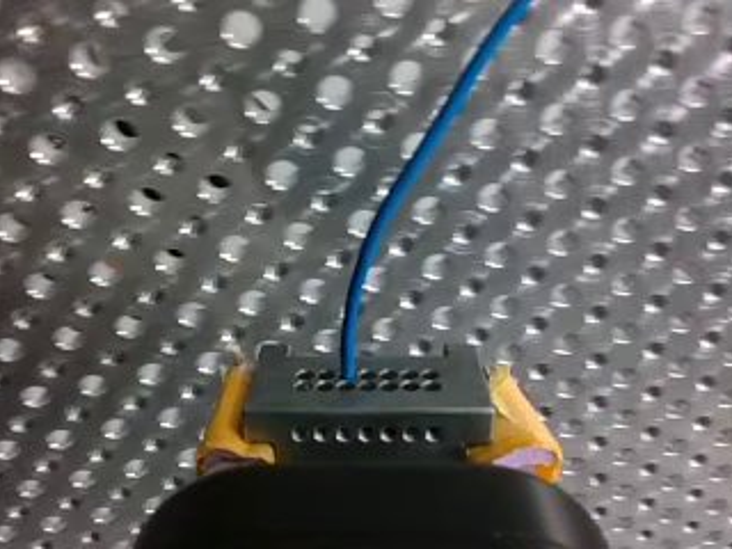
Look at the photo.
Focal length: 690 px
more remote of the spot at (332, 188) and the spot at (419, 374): spot at (332, 188)
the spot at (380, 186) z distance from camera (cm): 20.4
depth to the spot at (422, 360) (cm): 12.3
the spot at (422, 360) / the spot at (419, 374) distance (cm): 0.4
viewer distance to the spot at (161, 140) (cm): 19.1
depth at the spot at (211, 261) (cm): 21.2
